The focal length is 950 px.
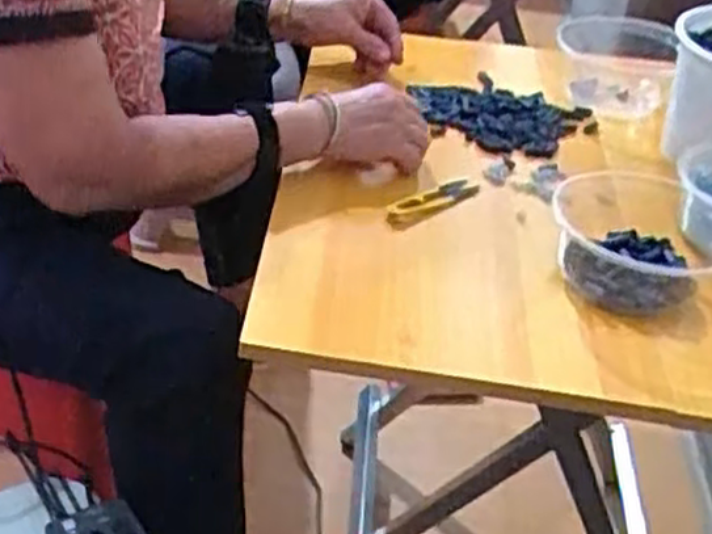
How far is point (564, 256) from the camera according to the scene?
830mm

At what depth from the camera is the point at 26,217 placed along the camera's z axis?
86.6cm

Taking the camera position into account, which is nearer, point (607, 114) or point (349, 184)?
point (349, 184)

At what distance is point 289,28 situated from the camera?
120.0 cm

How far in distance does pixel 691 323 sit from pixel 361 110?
1.104ft

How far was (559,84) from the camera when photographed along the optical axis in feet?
3.717

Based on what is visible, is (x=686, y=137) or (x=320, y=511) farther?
(x=320, y=511)

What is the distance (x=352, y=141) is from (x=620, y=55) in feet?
1.144

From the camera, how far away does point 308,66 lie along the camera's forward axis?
1.154 m

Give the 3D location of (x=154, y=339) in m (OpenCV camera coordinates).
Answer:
(-0.197, 0.070, 0.907)

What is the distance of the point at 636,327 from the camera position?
778 mm

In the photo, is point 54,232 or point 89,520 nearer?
point 89,520

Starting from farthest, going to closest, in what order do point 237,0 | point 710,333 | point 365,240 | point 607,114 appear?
1. point 237,0
2. point 607,114
3. point 365,240
4. point 710,333

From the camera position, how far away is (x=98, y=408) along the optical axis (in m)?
0.936

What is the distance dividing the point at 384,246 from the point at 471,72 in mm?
353

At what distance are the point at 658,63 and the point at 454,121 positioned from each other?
23.4cm

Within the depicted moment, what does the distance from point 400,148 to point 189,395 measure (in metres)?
0.313

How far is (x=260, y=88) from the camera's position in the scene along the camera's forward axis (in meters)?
1.238

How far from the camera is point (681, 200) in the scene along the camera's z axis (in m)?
0.851

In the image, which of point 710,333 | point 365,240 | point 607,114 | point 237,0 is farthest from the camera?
point 237,0

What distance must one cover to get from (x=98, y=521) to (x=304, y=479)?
20.47 inches

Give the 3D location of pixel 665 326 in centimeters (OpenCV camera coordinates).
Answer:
(22.8, 4.7, 77.7)

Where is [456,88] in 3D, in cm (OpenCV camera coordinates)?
(10.3, -19.2, 109.9)
